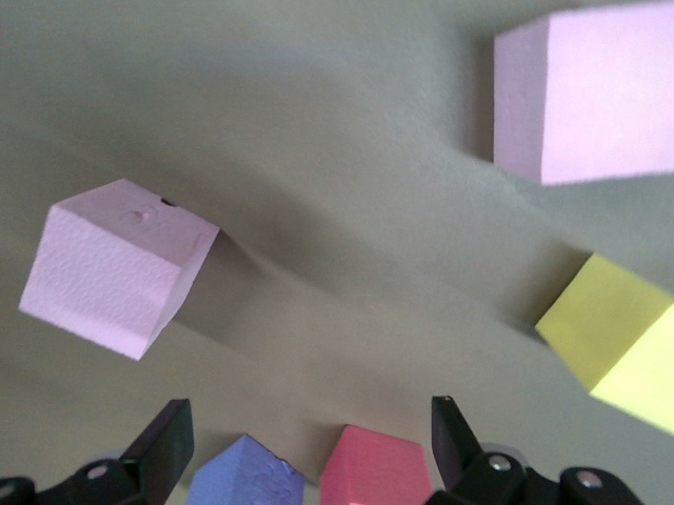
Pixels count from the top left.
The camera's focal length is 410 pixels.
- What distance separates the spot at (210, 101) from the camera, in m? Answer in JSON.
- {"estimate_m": 0.214}
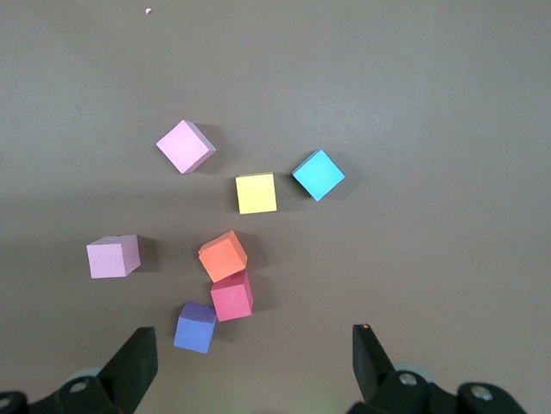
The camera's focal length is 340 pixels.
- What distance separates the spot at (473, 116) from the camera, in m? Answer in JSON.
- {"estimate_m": 0.568}
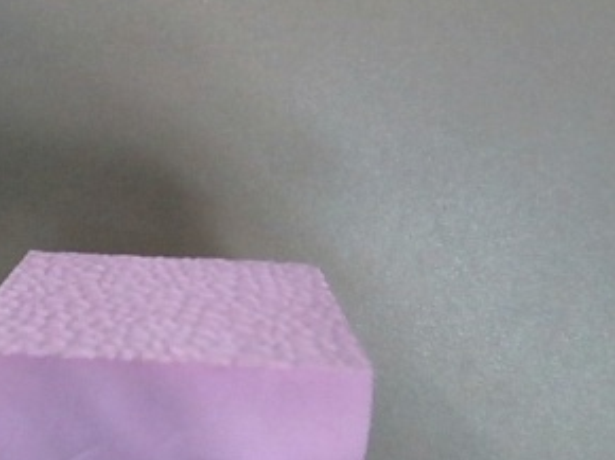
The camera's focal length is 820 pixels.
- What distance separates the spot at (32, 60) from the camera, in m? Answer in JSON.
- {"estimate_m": 0.237}
